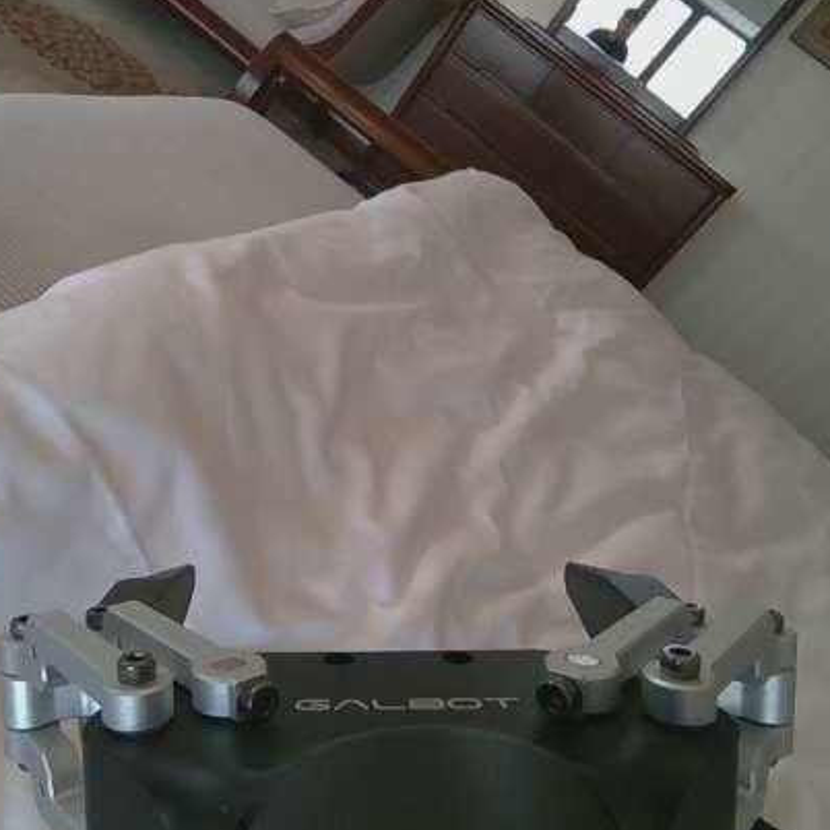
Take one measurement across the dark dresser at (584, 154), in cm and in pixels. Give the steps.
Physical size ≈ 112.1 cm
Endpoints: (433, 53), (694, 228)
Size in pixels = sqrt((694 - 433)^2 + (228 - 53)^2) = 314 px
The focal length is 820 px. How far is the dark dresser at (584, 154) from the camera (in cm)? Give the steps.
Depth = focal length * physical size / size in pixels = 820 * 112.1 / 314 = 292.7 cm
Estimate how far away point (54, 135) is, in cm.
102.2
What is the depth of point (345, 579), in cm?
43.1
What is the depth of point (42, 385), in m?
0.34
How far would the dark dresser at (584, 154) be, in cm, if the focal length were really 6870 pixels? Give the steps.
Depth = focal length * physical size / size in pixels = 6870 * 112.1 / 314 = 2452.6 cm
